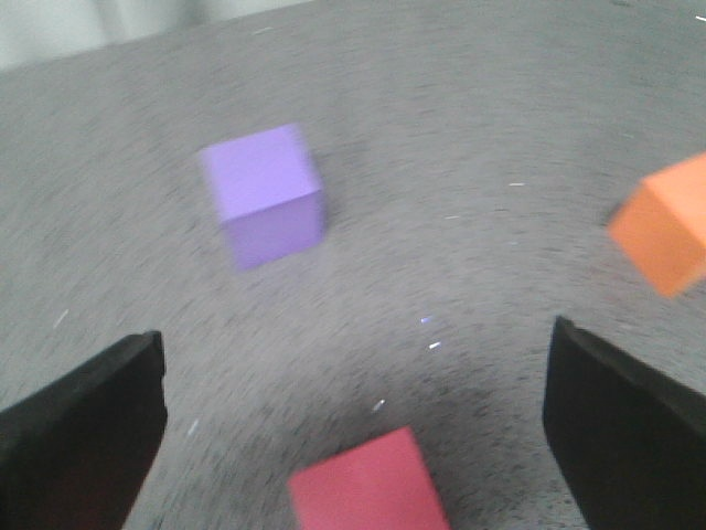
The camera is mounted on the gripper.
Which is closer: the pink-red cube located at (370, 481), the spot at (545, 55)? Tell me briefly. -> the pink-red cube located at (370, 481)
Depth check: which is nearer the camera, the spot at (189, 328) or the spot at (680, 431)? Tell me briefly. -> The spot at (680, 431) is closest.
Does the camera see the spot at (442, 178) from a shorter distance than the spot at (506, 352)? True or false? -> False.
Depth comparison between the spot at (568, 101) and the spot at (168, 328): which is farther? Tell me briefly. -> Probably the spot at (568, 101).
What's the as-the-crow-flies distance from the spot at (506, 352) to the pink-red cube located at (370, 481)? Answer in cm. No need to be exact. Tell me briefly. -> Best guess: 14 centimetres.
